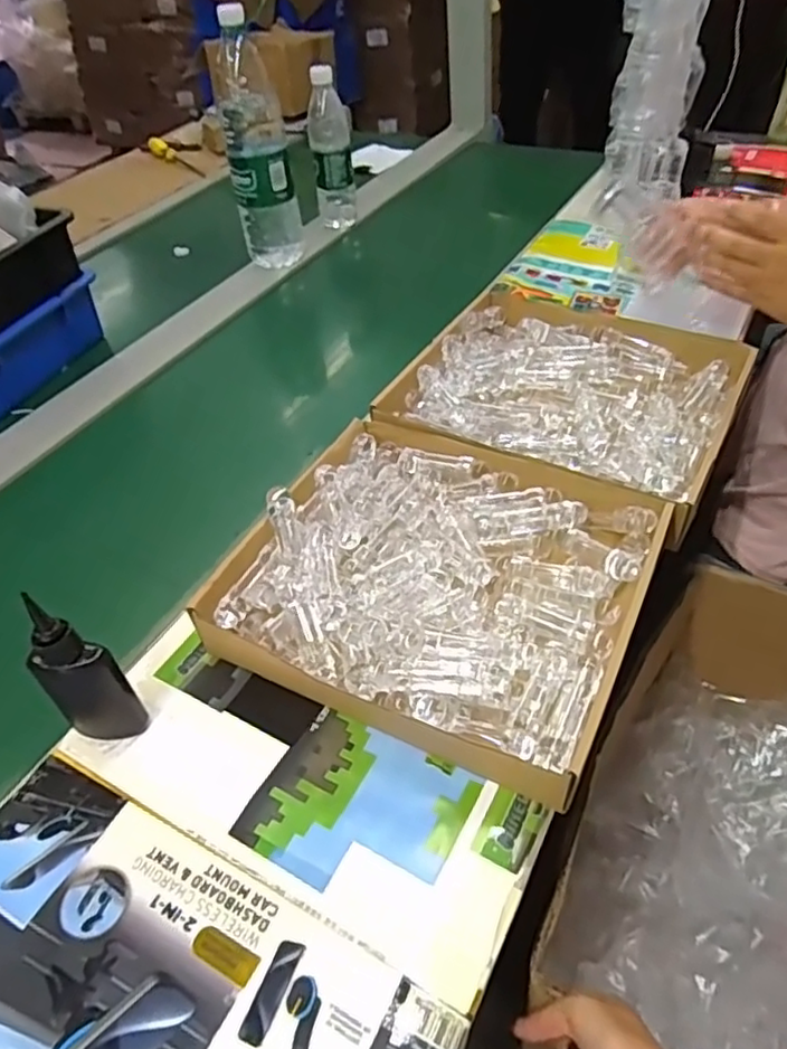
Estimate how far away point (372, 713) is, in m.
0.527
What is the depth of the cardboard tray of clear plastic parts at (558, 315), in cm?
72.7
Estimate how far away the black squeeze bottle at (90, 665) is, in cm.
46.8
